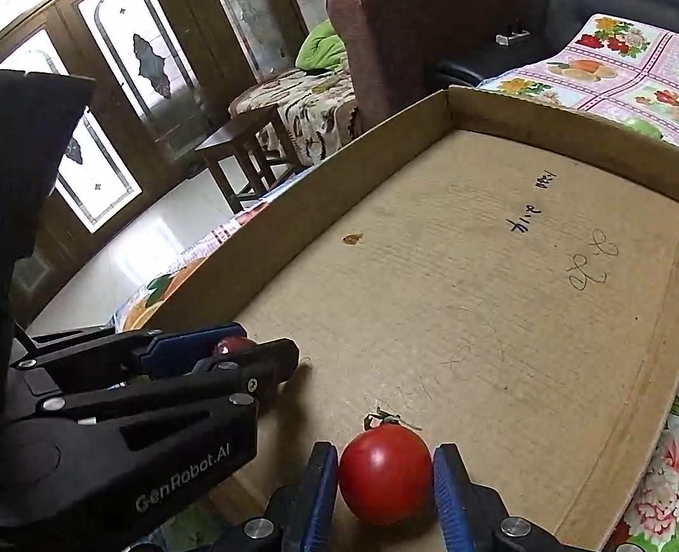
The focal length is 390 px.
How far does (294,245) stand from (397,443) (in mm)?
149

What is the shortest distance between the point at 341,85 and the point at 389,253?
6.053 ft

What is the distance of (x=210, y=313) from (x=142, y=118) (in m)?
2.95

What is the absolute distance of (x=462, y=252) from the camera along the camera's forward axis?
0.20 meters

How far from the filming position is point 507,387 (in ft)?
0.46

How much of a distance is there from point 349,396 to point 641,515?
130 mm

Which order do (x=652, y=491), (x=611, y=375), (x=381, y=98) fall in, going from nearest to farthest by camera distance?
1. (x=652, y=491)
2. (x=611, y=375)
3. (x=381, y=98)

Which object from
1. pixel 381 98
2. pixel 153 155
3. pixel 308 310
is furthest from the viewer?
pixel 153 155

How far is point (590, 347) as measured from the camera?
0.14 meters

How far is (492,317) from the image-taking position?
0.17 metres

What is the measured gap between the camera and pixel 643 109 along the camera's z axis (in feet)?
0.89

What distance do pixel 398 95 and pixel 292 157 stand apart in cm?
74.6

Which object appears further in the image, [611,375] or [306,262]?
[306,262]

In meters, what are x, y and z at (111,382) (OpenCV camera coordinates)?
(-0.096, 0.039, 0.138)

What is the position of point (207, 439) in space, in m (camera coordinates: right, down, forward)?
(-0.031, 0.036, 0.080)

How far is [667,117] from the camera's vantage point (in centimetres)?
25.5

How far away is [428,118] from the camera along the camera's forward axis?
0.28 m

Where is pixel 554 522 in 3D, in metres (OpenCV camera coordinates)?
(0.073, 0.081, 0.098)

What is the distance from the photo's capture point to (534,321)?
15.6cm

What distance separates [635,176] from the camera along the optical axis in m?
0.20

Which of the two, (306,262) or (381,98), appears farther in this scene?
(381,98)

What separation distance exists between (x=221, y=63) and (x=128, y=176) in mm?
1097

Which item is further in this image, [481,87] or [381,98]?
[381,98]
